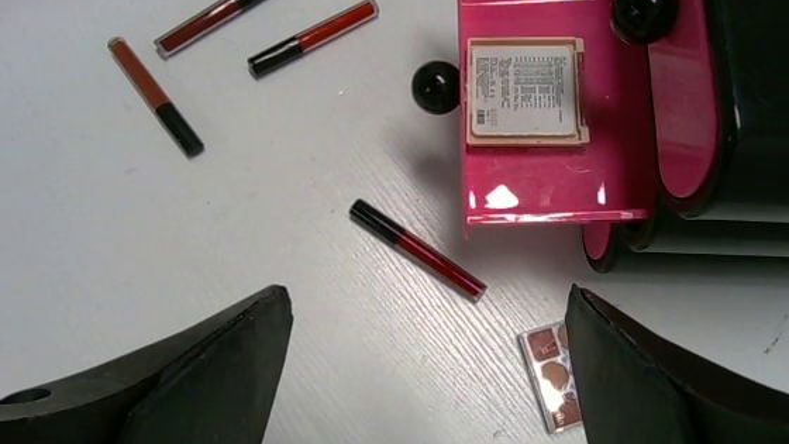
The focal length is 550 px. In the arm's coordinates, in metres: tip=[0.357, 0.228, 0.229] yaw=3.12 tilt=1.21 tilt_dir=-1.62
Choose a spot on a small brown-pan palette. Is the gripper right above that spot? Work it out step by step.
Small brown-pan palette: at (545, 344)
Where the gripper would land: (409, 371)
Error right in the picture ≈ 0.088 m
Error up in the picture ≈ 0.018 m
Picture right, in the arm's axes = (cos(yaw), sin(yaw)) = (cos(3.12), sin(3.12)) = (-1.000, 0.022)
Picture up, in the arm's axes = (-sin(yaw), cos(yaw)) = (-0.022, -1.000)
Move = error right × picture right + error up × picture up = 0.088 × (-1.000, 0.022) + 0.018 × (-0.022, -1.000) = (-0.088, -0.016) m
Goal = tip + move = (0.357, 0.228) + (-0.088, -0.016) = (0.269, 0.212) m
Length of the move = √((-0.088)² + (-0.016)²) = 0.089 m
Lined up (within 0.02 m)? 0.089 ≥ 0.02, so no
